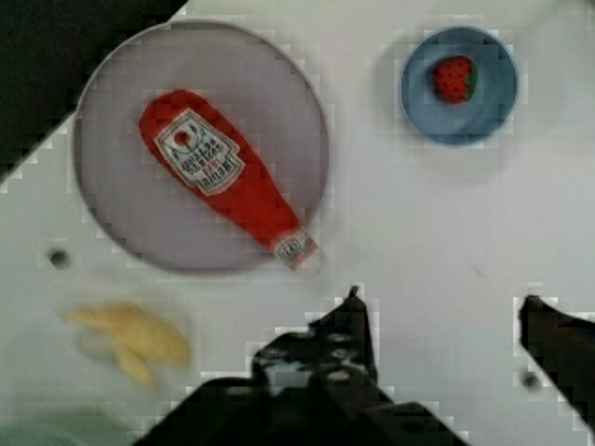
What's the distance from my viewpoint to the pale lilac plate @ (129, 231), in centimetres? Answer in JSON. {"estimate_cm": 55.7}
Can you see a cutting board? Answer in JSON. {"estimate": false}
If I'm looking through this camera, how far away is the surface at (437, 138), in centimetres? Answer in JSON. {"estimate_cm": 53.3}
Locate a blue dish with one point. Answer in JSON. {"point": [460, 125]}
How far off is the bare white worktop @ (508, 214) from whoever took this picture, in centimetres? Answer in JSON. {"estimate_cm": 55.4}
